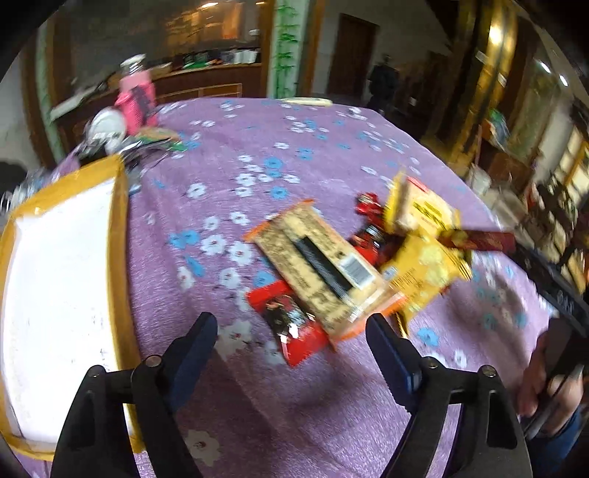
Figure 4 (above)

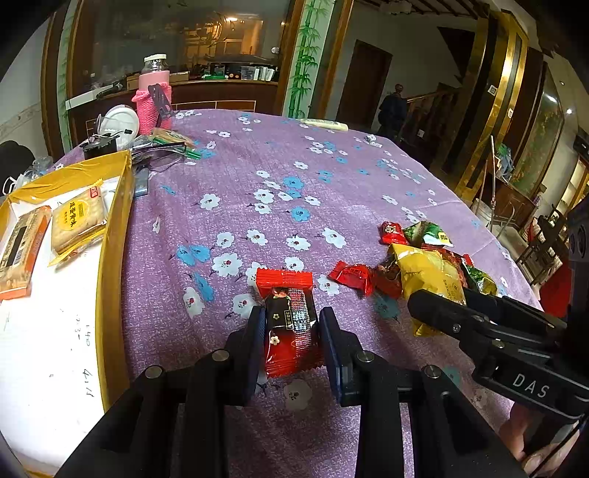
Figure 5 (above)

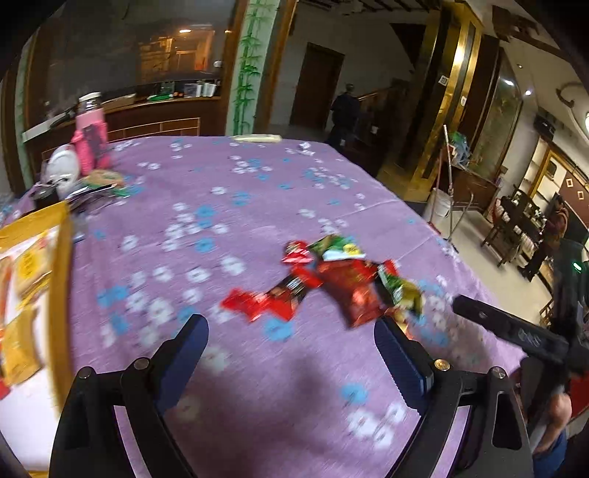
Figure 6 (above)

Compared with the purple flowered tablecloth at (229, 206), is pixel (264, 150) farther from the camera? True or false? true
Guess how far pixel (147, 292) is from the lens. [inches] 7.4
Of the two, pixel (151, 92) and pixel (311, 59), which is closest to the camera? pixel (151, 92)
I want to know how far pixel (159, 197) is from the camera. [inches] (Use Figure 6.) 12.1
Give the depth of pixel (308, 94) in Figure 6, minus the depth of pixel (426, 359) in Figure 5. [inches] 148.6
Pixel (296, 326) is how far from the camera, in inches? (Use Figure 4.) 5.9
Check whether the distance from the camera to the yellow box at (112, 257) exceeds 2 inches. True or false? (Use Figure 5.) true
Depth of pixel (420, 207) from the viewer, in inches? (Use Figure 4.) 7.9
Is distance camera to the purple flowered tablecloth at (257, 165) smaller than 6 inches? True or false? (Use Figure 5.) false
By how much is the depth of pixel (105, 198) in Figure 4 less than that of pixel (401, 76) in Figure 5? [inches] 116.9
